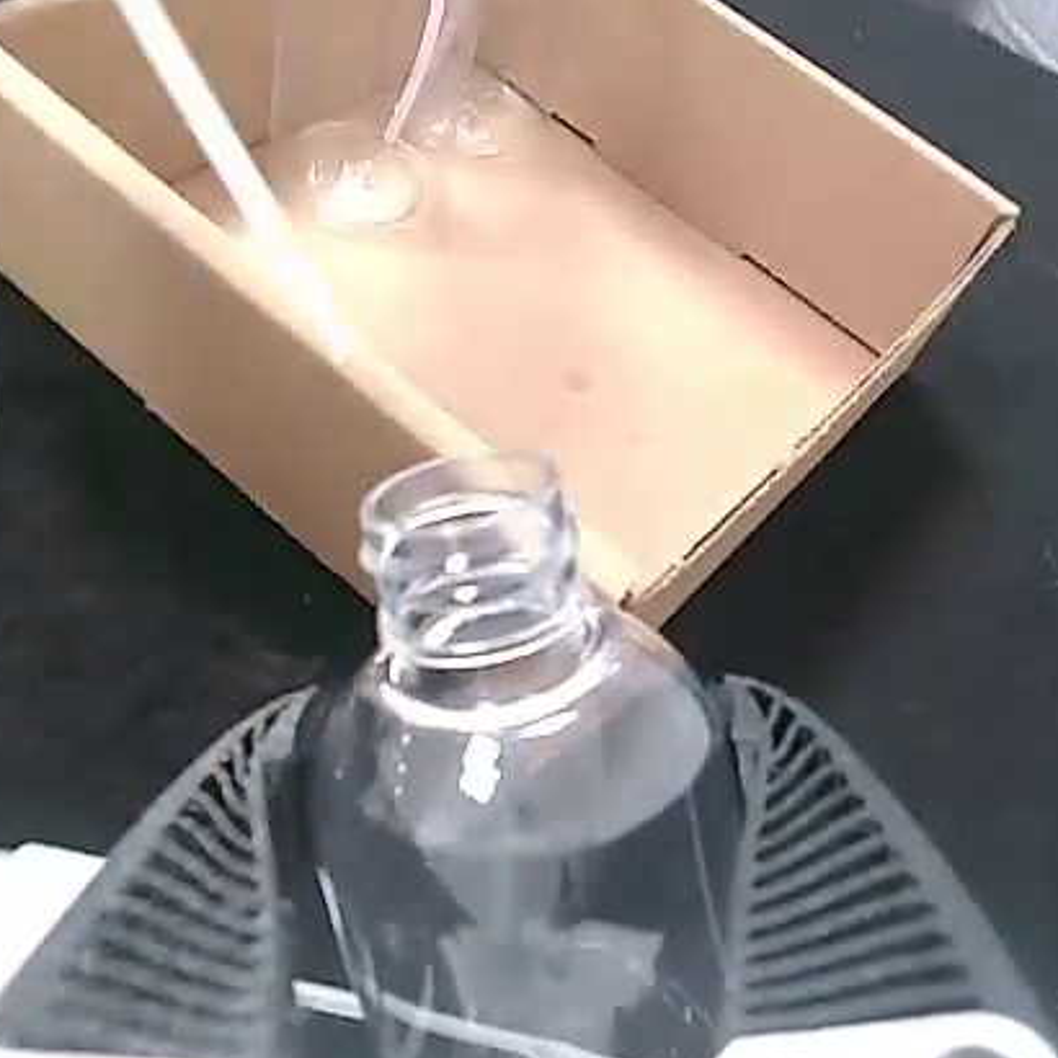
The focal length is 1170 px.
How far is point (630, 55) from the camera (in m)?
0.289
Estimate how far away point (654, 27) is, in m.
0.281
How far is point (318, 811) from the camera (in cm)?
11.1
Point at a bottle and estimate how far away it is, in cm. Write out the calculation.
Location: (525, 808)
Opposite edges: (310, 802), (739, 802)
Span in pixels = 739 - 310 = 429 px
Physical span ≈ 4.0 cm
Depth = focal length × physical span / span in pixels = 1170 × 4.0 / 429 = 10.9 cm
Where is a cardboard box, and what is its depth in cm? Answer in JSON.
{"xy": [703, 254], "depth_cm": 30.2}
